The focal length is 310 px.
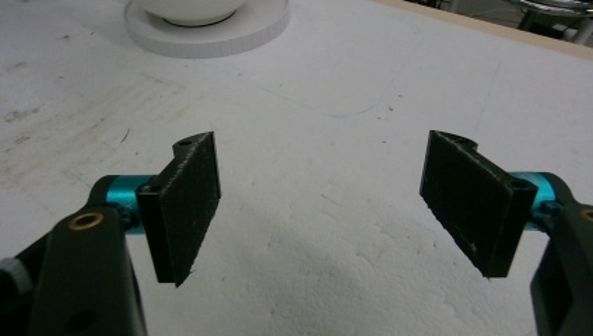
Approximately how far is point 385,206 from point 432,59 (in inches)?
6.67

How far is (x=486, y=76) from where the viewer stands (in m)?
0.254

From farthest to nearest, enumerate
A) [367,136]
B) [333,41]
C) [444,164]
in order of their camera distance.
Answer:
[333,41]
[367,136]
[444,164]

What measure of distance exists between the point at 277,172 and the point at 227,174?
1.22 inches

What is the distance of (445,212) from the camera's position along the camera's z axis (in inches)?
3.81

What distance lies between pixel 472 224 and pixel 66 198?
8.07 inches

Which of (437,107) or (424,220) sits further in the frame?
(437,107)

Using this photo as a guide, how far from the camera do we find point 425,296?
0.141 m

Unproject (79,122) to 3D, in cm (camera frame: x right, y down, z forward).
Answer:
(-15.6, -3.2, 21.7)

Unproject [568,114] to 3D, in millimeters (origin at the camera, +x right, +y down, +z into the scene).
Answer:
(201, -39, 223)

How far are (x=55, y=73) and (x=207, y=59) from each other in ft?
0.420

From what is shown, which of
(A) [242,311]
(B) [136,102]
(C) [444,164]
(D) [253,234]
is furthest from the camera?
(B) [136,102]

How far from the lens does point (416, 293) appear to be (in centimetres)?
14.2

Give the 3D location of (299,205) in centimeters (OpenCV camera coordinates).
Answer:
(0.2, 2.1, 17.3)

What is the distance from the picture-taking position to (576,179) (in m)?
0.184

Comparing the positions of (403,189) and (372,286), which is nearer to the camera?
(372,286)

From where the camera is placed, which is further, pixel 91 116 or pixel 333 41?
pixel 333 41

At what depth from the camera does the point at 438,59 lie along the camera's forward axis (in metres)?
0.270

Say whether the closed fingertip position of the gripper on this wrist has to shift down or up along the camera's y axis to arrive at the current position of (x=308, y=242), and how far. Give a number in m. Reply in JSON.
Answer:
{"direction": "down", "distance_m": 0.033}

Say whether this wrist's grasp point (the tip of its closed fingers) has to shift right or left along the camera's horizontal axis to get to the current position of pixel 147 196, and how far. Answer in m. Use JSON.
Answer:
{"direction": "left", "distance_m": 0.044}

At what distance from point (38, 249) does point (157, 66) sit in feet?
0.762

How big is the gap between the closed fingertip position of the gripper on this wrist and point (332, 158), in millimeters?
85

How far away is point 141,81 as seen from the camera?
249 millimetres

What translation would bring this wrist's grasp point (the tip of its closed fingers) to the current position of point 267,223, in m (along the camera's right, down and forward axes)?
(-0.024, 0.024, 0.054)

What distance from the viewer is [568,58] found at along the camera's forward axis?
0.271 m

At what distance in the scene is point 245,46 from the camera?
0.907ft

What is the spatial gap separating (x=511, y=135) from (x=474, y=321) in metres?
0.137
